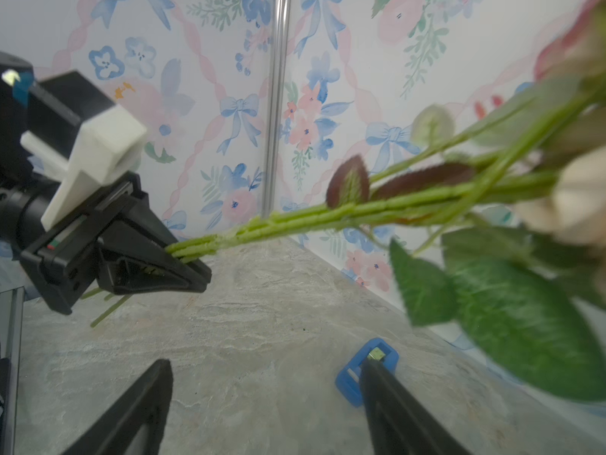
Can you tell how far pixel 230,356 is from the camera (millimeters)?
approximately 476 mm

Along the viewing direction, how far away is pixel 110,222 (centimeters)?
approximately 16.3 cm

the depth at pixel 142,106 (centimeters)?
approximately 56.3 cm

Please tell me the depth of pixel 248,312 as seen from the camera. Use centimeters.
approximately 57.8 cm

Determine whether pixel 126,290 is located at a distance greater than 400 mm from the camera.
nope

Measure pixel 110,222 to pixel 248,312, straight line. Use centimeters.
approximately 45.4 cm

